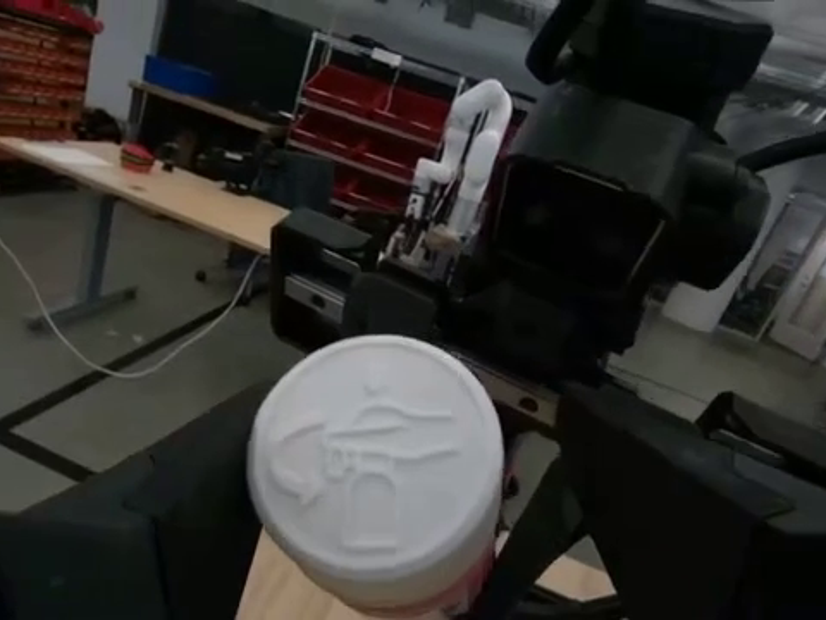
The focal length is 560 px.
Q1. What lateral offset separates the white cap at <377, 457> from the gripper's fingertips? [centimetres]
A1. Left 1.0cm.

